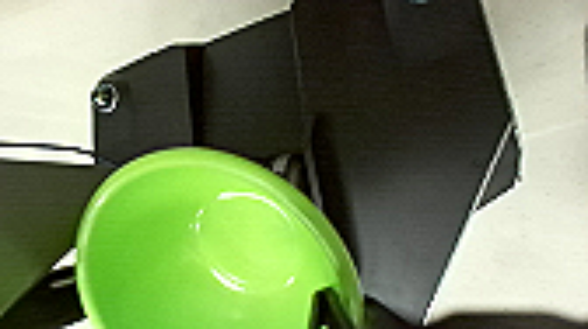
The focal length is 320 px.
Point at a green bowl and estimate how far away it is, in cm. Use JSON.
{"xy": [211, 250], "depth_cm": 17.8}
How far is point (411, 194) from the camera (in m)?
0.367
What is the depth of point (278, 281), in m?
0.169
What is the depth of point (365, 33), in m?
0.409
